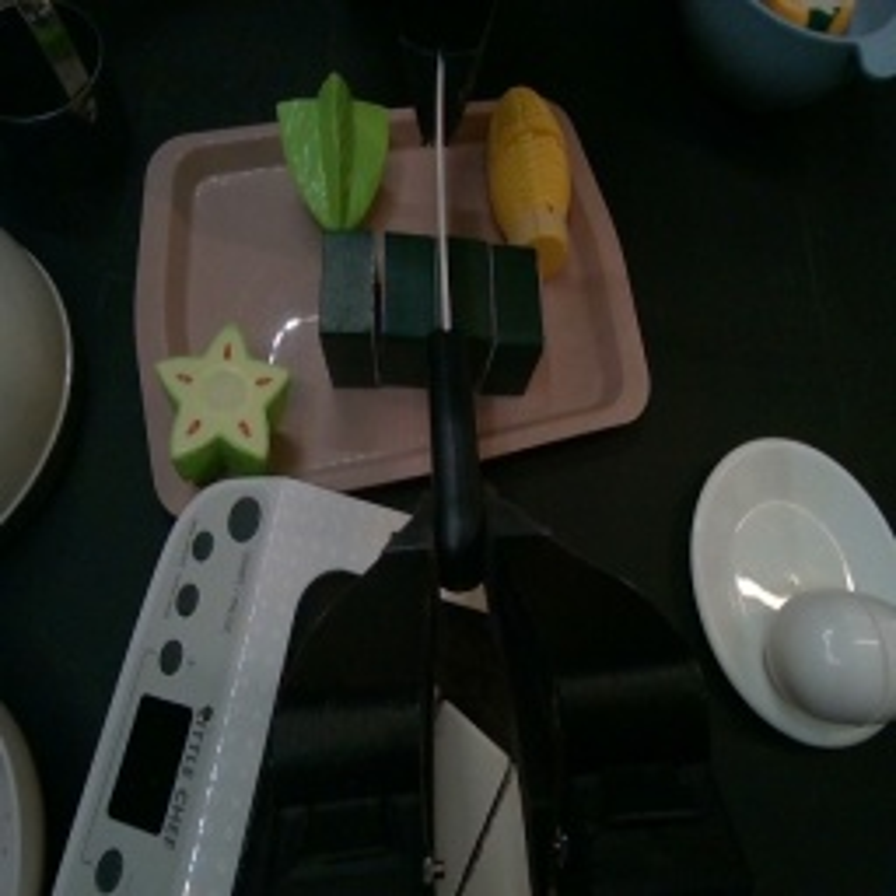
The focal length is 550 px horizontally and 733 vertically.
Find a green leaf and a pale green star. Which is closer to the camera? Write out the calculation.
Green leaf: pixel (344, 148), depth ~ 26.4 cm
Pale green star: pixel (218, 397), depth ~ 21.3 cm
Compare the depths: 21.3 < 26.4
Answer: pale green star
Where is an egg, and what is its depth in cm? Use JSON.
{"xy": [831, 659], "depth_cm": 19.8}
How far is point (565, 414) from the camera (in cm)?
25.6
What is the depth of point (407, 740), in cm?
7.2
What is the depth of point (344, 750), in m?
0.07
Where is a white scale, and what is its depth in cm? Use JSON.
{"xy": [229, 649], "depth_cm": 18.7}
